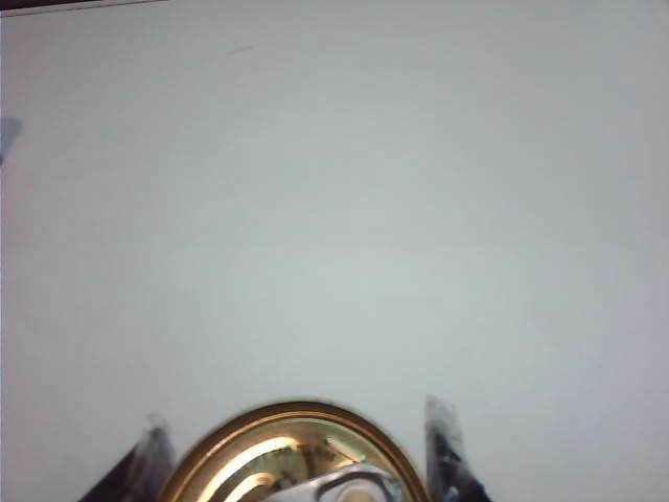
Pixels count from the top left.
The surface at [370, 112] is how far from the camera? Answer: Relative to the camera, the surface at [370, 112] sits at a depth of 0.290 meters.
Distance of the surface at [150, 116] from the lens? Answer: The distance from the camera to the surface at [150, 116] is 0.321 meters.
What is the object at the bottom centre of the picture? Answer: It is a can with a gold-coloured metal lid and a pull tab.
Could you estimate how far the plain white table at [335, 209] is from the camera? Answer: Judging by eye, the plain white table at [335, 209] is 0.236 meters from the camera.
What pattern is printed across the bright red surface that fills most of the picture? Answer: The surface is not bright red but a pale, whitish colour, and it has no printed pattern.
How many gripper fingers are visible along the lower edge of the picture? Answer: Two gripper fingers.
